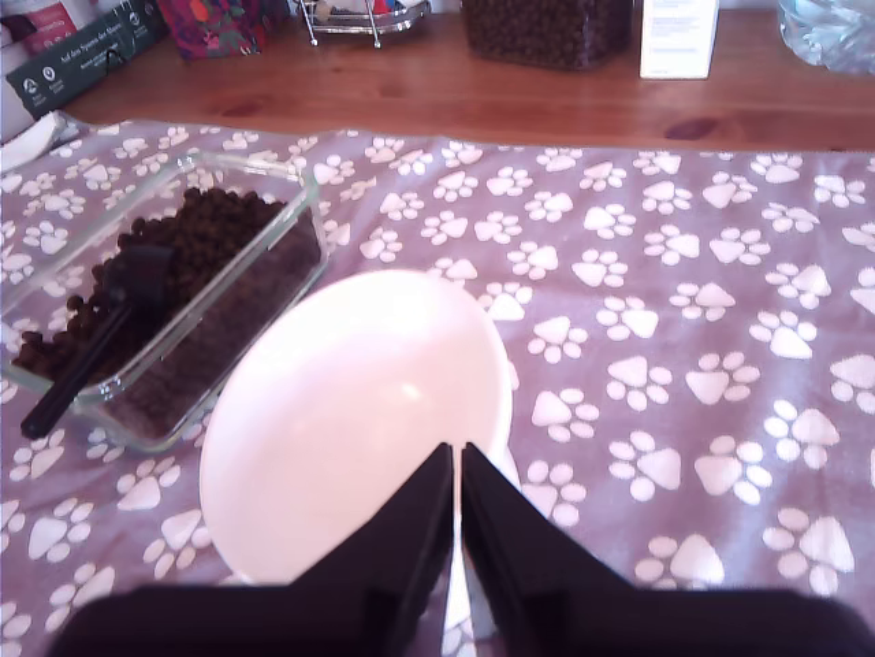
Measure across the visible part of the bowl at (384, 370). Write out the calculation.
True size ~ 13.0 cm
Edge pixels: (200, 495), (494, 328)
Apparent size = sqrt((494 - 200)**2 + (495 - 328)**2) = 338 px
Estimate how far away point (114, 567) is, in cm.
28.2
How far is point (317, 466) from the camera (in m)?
0.258
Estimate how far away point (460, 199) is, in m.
0.439
